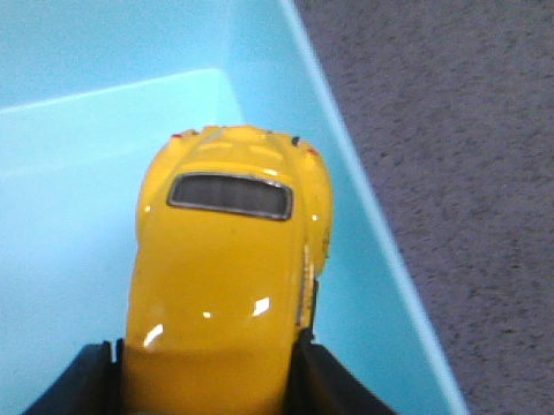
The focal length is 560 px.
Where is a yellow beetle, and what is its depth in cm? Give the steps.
Position in the image: (236, 206)
Opposite edges: (135, 262), (314, 288)
Apparent span = sqrt((314 - 135)^2 + (288 - 262)^2) = 181 px
True span ≈ 3.9 cm
Depth = focal length * true span / apparent span = 560 * 3.9 / 181 = 12.1 cm
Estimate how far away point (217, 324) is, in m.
0.11
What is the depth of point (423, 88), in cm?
33.6
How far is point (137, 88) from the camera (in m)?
0.33
